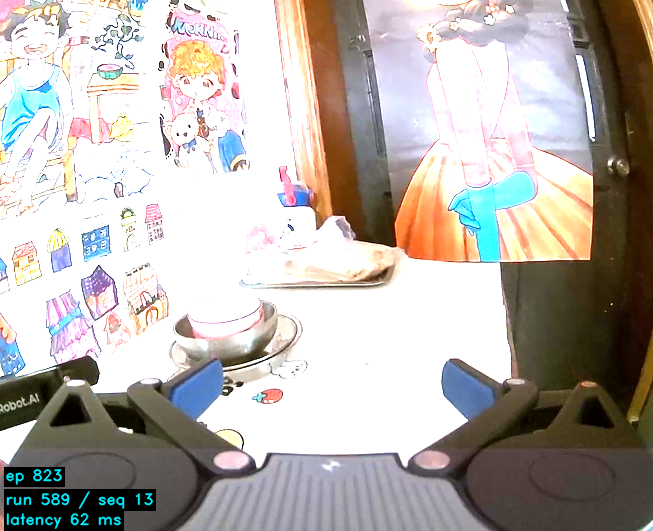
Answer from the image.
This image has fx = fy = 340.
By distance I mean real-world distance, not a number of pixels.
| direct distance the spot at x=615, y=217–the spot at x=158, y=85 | 1190 mm |
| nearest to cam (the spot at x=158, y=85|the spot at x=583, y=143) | the spot at x=158, y=85 |
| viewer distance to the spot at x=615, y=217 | 736 mm |
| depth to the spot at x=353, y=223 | 968 mm |
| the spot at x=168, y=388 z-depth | 89 mm |
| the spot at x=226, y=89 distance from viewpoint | 663 mm |
